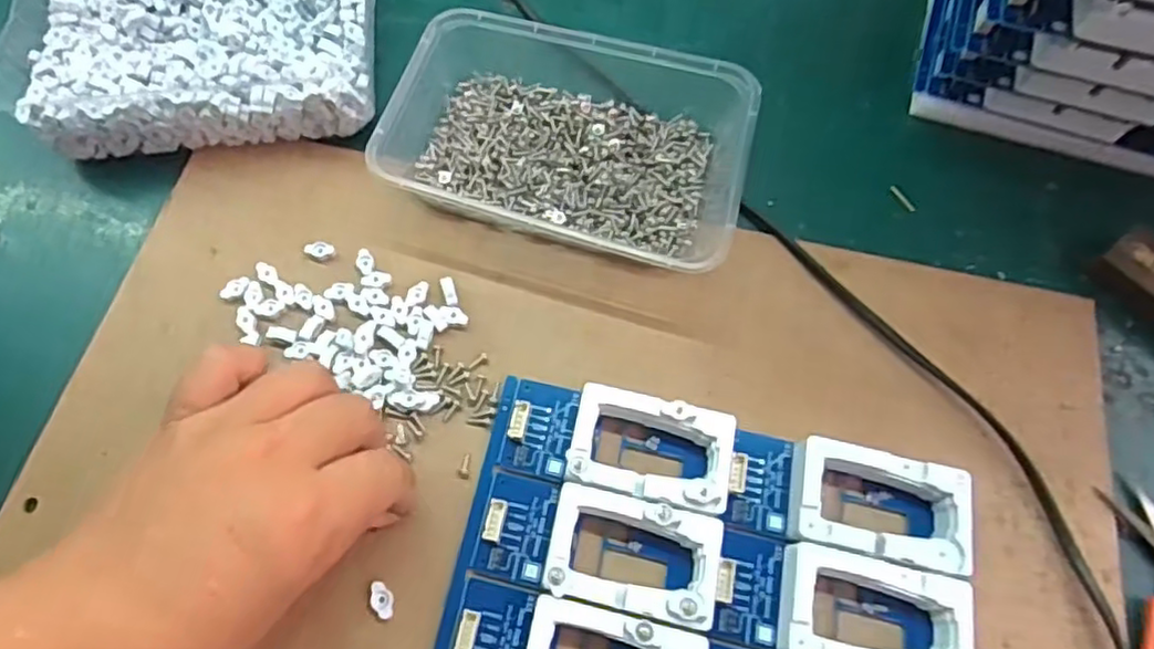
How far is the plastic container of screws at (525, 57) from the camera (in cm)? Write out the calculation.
Edge pixels: (385, 107), (745, 181)
Actual size ≈ 17.8 cm
Size in the image = sqrt((745 - 385)^2 + (181 - 107)^2) = 368 px
Focal length ≈ 720 px
Distance from the camera = focal length * actual size / size in the image = 720 * 17.8 / 368 = 34.8 cm
